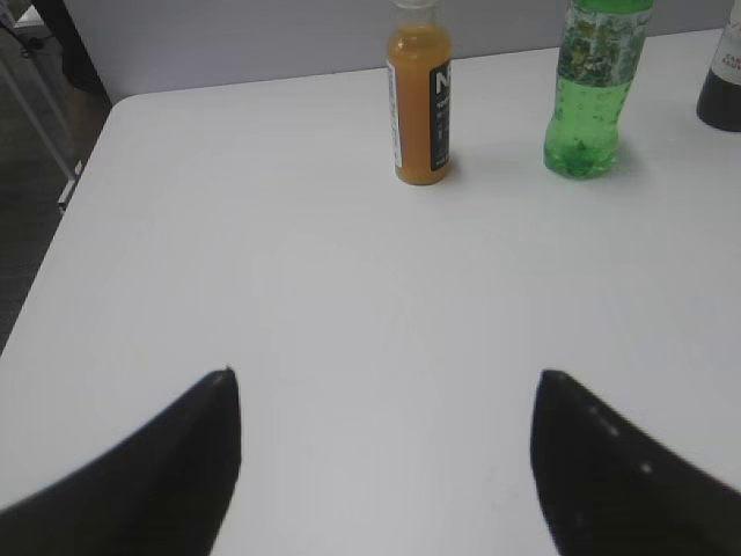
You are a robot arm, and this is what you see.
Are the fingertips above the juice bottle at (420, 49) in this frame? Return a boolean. False.
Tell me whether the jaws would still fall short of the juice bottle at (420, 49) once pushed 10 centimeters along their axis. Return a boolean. true
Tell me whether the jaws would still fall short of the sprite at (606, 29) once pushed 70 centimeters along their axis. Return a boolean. false
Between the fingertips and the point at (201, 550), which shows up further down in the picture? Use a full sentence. In the picture, the point at (201, 550) appears further down.
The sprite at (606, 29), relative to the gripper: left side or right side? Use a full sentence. From the hand's current position, the sprite at (606, 29) is to the right.
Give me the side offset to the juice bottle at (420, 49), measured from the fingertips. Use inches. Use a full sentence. The lateral shift required before the jaws line up with the juice bottle at (420, 49) is 1.1 inches right.
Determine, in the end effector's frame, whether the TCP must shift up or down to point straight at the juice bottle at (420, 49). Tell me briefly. Move up.
